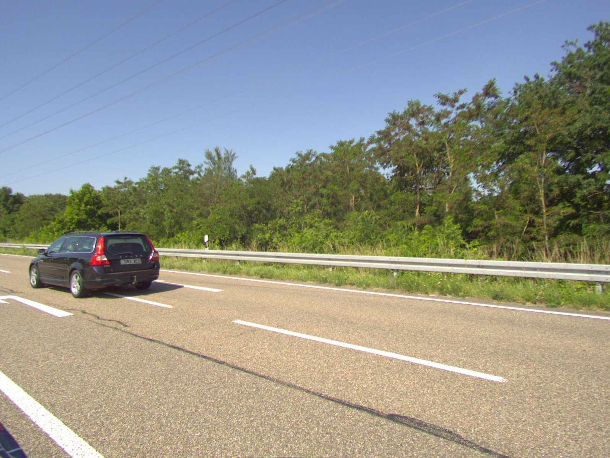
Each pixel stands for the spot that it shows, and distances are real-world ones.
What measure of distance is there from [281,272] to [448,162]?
48.8 feet

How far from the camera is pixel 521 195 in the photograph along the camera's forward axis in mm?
18763

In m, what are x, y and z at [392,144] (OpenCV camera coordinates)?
(4.41, -4.15, 19.60)

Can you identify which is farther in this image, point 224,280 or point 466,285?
point 224,280

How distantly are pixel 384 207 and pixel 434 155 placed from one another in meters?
4.23

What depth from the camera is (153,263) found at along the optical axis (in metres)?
7.79

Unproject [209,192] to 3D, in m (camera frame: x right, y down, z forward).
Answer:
(-8.04, -2.94, 31.45)

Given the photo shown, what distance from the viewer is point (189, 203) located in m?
29.5

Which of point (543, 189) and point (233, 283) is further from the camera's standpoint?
point (543, 189)

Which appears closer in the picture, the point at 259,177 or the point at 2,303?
the point at 2,303

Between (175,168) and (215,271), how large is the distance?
850 inches

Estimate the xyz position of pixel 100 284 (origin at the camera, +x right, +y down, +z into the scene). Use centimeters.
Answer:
(-432, 114, 780)

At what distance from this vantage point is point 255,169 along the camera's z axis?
31.0m

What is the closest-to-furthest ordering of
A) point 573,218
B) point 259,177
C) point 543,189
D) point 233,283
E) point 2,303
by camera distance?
1. point 2,303
2. point 233,283
3. point 543,189
4. point 573,218
5. point 259,177

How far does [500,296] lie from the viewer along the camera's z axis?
782cm

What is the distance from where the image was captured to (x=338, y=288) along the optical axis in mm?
9555

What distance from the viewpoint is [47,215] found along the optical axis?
49.7m

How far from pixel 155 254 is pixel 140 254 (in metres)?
0.31

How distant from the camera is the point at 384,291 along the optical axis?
29.7 feet

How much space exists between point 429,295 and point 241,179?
23.6 meters

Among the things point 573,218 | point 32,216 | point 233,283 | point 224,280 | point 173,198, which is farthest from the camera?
point 32,216

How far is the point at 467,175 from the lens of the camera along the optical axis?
54.8 feet

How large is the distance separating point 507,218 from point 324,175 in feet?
29.8
